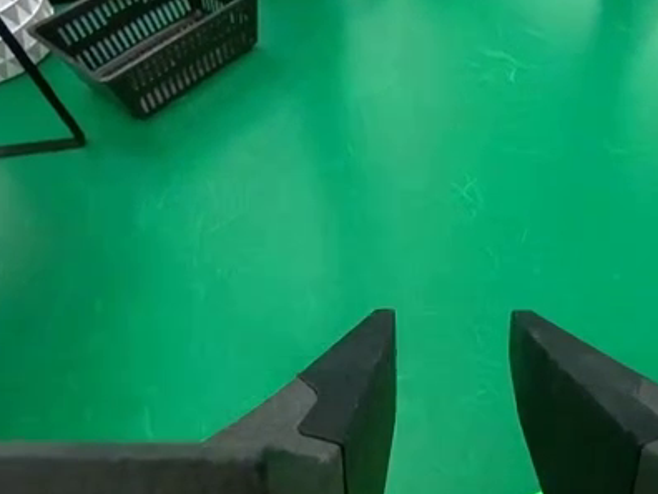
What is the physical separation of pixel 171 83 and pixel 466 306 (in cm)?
29.6

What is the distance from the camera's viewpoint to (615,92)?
391 mm

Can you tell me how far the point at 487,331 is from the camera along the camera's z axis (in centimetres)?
30.0

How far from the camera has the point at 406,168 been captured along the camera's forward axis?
1.249 feet

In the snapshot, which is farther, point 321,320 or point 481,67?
point 481,67

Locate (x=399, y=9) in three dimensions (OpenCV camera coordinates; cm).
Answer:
(6.7, -22.1, 49.5)

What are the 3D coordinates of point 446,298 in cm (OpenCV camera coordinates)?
(7.1, 3.1, 31.6)

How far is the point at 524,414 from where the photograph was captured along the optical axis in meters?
0.092

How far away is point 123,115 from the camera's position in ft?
1.516

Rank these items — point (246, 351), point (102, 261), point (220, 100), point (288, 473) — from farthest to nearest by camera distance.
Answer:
1. point (220, 100)
2. point (102, 261)
3. point (246, 351)
4. point (288, 473)

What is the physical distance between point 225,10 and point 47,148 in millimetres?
176

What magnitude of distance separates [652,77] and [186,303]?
384 mm

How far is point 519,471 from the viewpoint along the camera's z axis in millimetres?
255

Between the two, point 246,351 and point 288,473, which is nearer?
point 288,473

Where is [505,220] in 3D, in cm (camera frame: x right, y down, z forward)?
(11.6, -1.7, 34.2)

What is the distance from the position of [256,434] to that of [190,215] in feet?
1.113

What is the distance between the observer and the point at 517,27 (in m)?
0.456

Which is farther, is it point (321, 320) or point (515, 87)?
point (515, 87)

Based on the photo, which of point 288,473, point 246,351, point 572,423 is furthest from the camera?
point 246,351

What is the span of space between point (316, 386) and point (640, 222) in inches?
12.66

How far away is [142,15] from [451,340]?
402mm

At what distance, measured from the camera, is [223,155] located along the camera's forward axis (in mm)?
417

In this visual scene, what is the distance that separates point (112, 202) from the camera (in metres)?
0.407
